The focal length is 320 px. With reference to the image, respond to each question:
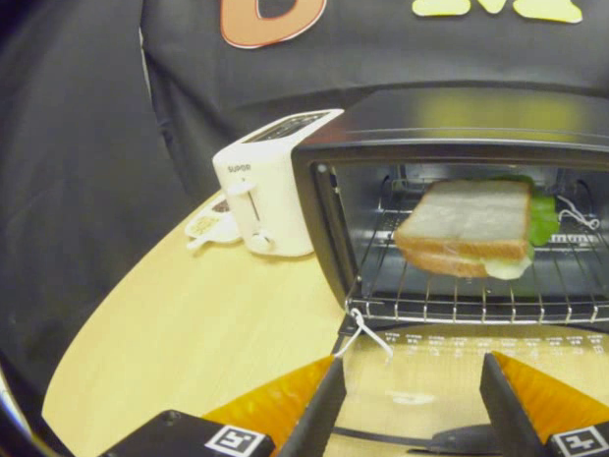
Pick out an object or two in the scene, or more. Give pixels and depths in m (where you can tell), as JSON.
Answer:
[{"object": "sandwich", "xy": [468, 230], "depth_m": 0.197}, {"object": "lowered glass door", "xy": [448, 381]}, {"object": "toaster oven", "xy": [517, 200], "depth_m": 0.208}]

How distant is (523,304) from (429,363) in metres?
0.094

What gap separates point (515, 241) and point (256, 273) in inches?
11.68

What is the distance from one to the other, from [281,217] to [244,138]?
15.4 centimetres

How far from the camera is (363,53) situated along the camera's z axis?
1.774 feet

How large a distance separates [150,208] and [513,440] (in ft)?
2.965

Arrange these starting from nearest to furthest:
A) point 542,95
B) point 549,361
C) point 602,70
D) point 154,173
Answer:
1. point 549,361
2. point 542,95
3. point 602,70
4. point 154,173

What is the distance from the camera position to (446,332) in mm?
235

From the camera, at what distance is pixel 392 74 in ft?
1.764

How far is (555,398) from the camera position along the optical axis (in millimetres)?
69

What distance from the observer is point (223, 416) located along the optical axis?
9.3 cm

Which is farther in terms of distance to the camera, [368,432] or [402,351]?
[402,351]

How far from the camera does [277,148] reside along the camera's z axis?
0.318 metres

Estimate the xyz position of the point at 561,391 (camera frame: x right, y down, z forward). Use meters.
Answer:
(0.087, 0.072, 0.072)

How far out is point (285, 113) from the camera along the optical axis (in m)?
0.675

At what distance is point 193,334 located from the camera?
309 mm

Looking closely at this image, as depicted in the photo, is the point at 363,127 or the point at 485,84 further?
the point at 485,84

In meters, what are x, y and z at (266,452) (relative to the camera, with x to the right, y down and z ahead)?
(-0.020, 0.073, 0.070)
